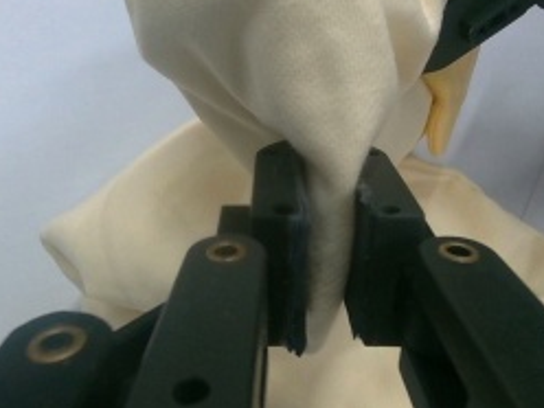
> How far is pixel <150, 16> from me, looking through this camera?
Approx. 94 millimeters.
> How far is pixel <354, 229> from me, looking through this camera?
Approx. 97 millimeters.
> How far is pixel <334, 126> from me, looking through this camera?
Approx. 93 millimeters.
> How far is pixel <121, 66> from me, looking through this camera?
Approx. 244 millimeters.
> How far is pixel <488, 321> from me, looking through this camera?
Approx. 60 millimeters.
